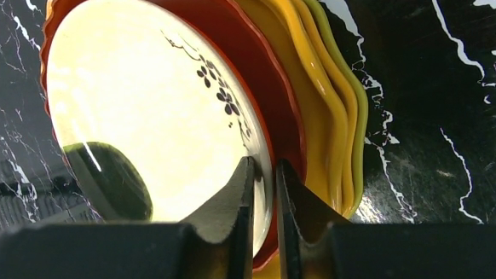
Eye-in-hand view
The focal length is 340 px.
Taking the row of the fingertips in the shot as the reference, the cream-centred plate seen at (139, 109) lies above it.
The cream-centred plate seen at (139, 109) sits 3.5in from the gripper's fingertips.
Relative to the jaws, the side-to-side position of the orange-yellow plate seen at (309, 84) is 0.7in right.
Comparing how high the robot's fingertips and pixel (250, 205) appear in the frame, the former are higher.
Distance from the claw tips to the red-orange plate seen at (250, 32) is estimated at 2.3in.
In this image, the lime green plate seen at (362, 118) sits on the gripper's right.
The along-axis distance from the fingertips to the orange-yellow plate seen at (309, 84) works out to 0.6in.
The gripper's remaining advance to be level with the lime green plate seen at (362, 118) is 0.6in.
